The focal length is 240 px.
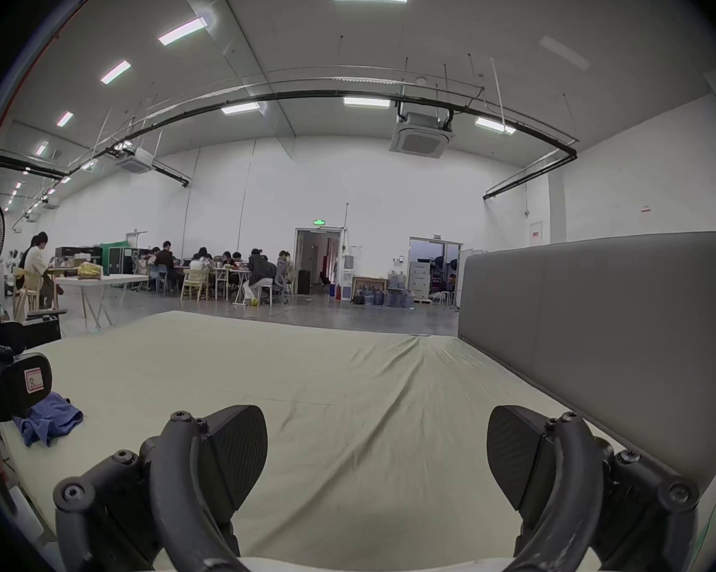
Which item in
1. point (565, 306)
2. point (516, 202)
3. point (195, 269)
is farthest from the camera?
point (516, 202)

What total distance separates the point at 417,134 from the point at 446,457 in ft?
14.57

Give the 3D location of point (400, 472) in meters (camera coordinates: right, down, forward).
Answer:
(0.070, 0.331, 0.342)

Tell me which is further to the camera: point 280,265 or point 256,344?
point 280,265

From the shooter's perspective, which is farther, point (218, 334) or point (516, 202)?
point (516, 202)

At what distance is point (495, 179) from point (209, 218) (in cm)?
992.1

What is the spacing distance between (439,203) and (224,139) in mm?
7760

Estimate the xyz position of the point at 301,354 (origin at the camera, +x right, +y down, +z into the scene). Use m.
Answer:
(-0.232, 0.277, 0.948)

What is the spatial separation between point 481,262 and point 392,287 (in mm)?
5614

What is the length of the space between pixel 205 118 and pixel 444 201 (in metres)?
8.07

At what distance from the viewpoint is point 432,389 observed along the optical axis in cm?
68.3

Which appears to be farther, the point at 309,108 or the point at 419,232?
the point at 419,232

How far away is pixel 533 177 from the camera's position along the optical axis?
4.55 m

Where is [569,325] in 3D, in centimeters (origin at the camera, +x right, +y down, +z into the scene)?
(62.3, 11.1, 52.7)

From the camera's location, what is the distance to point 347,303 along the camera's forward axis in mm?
6687

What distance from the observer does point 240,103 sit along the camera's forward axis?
323.7 cm

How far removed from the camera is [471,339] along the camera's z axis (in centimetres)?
119.4

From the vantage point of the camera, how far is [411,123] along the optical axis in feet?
11.03

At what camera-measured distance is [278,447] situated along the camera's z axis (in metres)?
0.39

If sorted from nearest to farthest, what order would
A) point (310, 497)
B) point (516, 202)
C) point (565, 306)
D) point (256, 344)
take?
point (310, 497) < point (565, 306) < point (256, 344) < point (516, 202)

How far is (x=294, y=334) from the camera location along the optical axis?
1.24 metres

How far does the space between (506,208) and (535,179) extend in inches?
61.72

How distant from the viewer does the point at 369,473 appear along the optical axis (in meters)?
0.34
